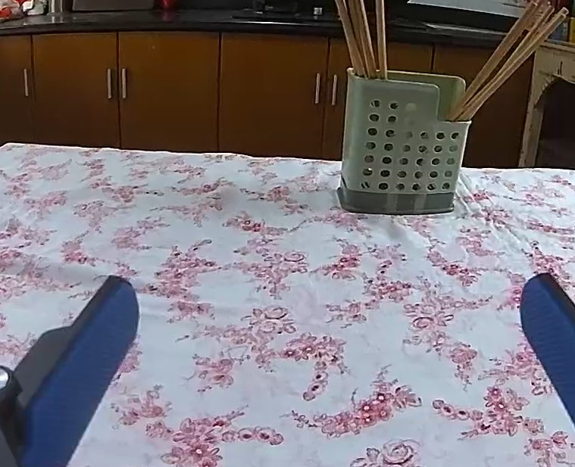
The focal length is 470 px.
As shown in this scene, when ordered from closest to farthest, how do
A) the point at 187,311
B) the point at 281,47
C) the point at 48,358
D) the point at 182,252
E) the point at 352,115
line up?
the point at 48,358 → the point at 187,311 → the point at 182,252 → the point at 352,115 → the point at 281,47

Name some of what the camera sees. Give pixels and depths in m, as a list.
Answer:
- counter (257, 303): 0.343 m
- green holder (403, 144): 0.451 m
- chopsticks (360, 15): 0.380 m

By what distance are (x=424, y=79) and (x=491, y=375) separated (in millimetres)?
331

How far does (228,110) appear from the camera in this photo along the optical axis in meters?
1.596

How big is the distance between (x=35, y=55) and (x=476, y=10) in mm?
1970

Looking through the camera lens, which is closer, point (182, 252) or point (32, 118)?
point (182, 252)

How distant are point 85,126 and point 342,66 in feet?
3.224

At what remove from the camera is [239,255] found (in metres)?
0.402

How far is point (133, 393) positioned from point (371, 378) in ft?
0.467

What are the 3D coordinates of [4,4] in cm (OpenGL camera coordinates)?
(-138.8, 100.6, -172.0)

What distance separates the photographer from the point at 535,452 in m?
0.214

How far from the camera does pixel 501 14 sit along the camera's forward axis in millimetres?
1905

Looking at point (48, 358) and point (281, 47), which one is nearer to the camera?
point (48, 358)

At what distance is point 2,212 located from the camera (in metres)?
0.426

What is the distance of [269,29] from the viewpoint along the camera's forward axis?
1.460 meters

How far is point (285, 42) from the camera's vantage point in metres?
1.480

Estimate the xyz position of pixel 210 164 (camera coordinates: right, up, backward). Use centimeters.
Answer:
(-10.0, 8.6, -58.8)

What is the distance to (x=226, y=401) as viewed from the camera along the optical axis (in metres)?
0.257
